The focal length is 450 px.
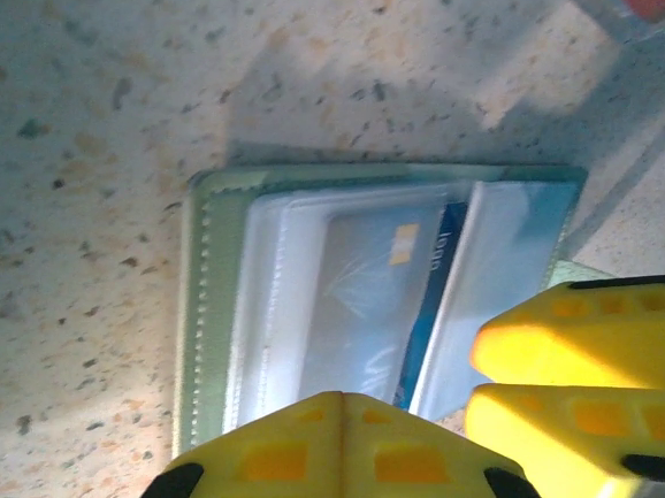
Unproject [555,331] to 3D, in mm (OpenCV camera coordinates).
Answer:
(64, 24, 128)

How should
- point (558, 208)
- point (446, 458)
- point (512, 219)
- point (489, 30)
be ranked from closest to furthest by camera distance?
point (446, 458), point (489, 30), point (512, 219), point (558, 208)

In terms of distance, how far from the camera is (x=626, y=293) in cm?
13.3

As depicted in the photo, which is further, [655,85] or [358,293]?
[655,85]

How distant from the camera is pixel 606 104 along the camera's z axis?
0.565 ft

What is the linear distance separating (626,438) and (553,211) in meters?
0.097

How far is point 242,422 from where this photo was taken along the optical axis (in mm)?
108

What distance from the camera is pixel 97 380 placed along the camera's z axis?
0.285 feet

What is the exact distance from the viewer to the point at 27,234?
0.228 ft

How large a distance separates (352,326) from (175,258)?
0.158ft

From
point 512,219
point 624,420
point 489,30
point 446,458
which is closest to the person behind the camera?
point 446,458

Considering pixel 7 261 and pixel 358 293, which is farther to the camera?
pixel 358 293

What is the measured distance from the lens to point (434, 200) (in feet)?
0.382

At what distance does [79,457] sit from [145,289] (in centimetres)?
3.9

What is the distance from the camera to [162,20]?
0.227 feet

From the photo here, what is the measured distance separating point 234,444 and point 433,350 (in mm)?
93

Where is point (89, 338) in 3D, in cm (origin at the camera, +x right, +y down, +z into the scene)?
(-4.5, 1.7, 8.2)

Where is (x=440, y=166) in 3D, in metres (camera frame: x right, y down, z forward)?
(0.030, -0.023, 0.124)

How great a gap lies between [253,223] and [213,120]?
0.020 m

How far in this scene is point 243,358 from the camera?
0.099 meters

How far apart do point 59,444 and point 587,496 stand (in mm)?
104

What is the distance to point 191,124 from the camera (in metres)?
0.078
